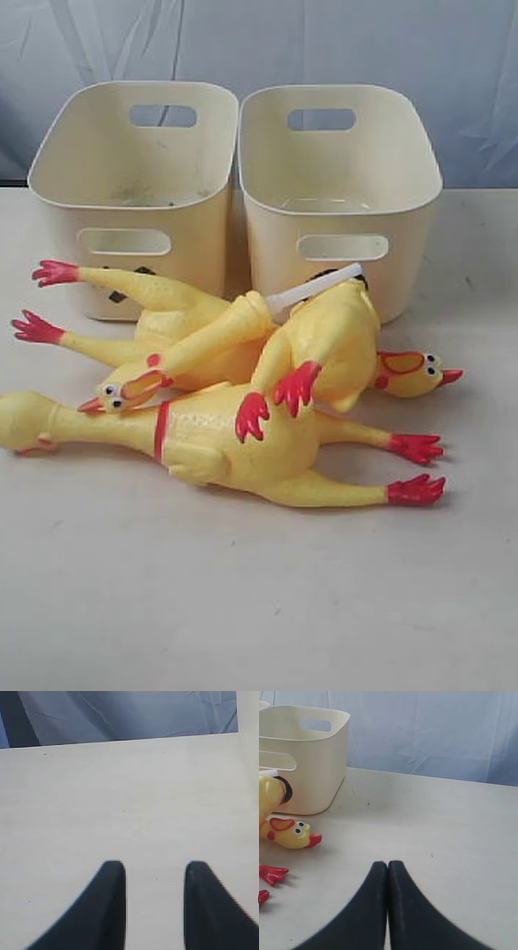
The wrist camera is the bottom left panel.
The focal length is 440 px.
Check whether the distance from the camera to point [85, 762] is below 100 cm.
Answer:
Yes
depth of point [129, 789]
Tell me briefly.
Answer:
Estimated at 56.1 cm.
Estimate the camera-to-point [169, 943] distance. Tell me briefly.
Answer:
I'd say 35.2 cm.
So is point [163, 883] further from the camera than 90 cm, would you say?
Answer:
No
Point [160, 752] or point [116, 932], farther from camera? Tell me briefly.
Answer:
Point [160, 752], I'd say.
